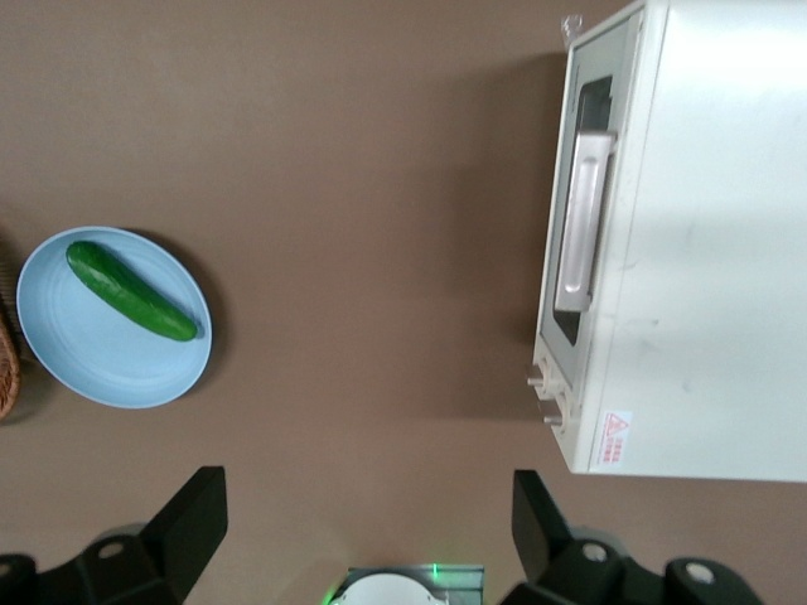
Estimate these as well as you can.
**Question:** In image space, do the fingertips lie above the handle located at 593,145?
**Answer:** No.

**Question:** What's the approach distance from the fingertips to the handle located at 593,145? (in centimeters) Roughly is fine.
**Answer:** Estimated 20cm.

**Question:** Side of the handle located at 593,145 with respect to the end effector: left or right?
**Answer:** Right!

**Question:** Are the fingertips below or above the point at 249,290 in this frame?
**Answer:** In the frame, the fingertips are below the point at 249,290.

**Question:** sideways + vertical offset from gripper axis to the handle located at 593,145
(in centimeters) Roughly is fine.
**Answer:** Move 14cm right and 14cm up.

